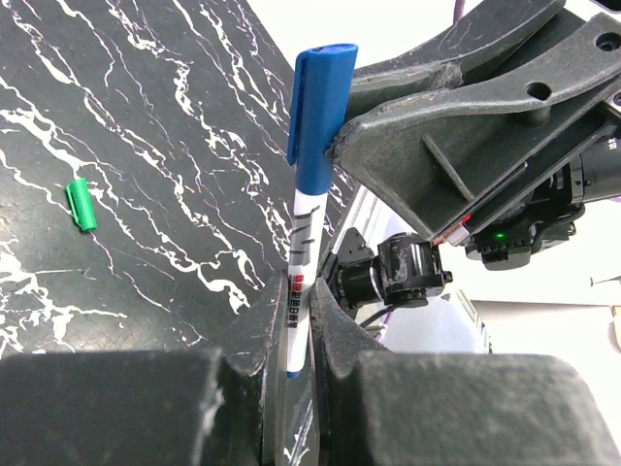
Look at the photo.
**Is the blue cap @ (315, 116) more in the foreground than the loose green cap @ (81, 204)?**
Yes.

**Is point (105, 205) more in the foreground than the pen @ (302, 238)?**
No.

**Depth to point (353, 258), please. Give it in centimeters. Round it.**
It's about 57 centimeters away.

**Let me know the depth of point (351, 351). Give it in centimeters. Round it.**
8 centimeters or so.

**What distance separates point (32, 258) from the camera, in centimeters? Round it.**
About 27 centimeters.

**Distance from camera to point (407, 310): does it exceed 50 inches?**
No.

